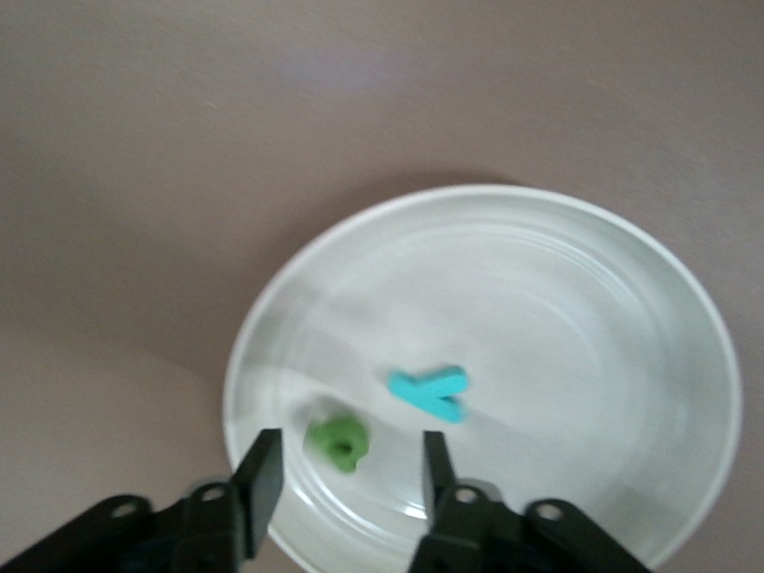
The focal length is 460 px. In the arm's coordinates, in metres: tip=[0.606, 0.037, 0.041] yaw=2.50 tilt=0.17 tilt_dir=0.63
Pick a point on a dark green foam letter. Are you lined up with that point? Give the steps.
Dark green foam letter: at (339, 441)
Spot straight below the gripper: (363, 402)
Gap right in the picture ≈ -0.011 m
Gap up in the picture ≈ -0.018 m
Picture right, in the arm's axes = (cos(yaw), sin(yaw)) = (cos(2.50), sin(2.50)) = (-0.801, 0.598)
Picture up, in the arm's axes = (-sin(yaw), cos(yaw)) = (-0.598, -0.801)
Move = gap right * picture right + gap up * picture up = -0.011 * (-0.801, 0.598) + (-0.018) * (-0.598, -0.801) = (0.020, 0.008) m
Goal = tip + move = (0.606, 0.037) + (0.020, 0.008) = (0.626, 0.045) m
Length of the move = sqrt(0.020^2 + 0.008^2) = 0.022 m
Lined up (within 0.02 m)? 0.022 >= 0.02, so no
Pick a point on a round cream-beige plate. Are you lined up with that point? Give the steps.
Round cream-beige plate: at (572, 299)
Spot straight below the gripper: (363, 402)
Gap right in the picture ≈ 0.084 m
Gap up in the picture ≈ 0.046 m
Picture right, in the arm's axes = (cos(yaw), sin(yaw)) = (cos(2.50), sin(2.50)) = (-0.801, 0.598)
Picture up, in the arm's axes = (-sin(yaw), cos(yaw)) = (-0.598, -0.801)
Move = gap right * picture right + gap up * picture up = 0.084 * (-0.801, 0.598) + 0.046 * (-0.598, -0.801) = (-0.095, 0.013) m
Goal = tip + move = (0.606, 0.037) + (-0.095, 0.013) = (0.511, 0.050) m
Length of the move = sqrt((-0.095)^2 + 0.013^2) = 0.096 m
Lined up (within 0.02 m)? 0.096 >= 0.02, so no
